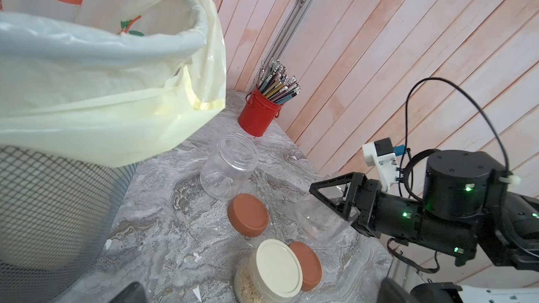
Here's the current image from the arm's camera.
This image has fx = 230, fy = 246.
Do you need to move left to be aligned with the cream-lidded jar at (271, 277)? True or false?

false

How far does the hand have to reach forward to get level with the cream-lidded jar at (271, 277)? Use a full sentence.

Counting only the direction the gripper points, the cream-lidded jar at (271, 277) is ahead of the jaw tips by 5.6 in.

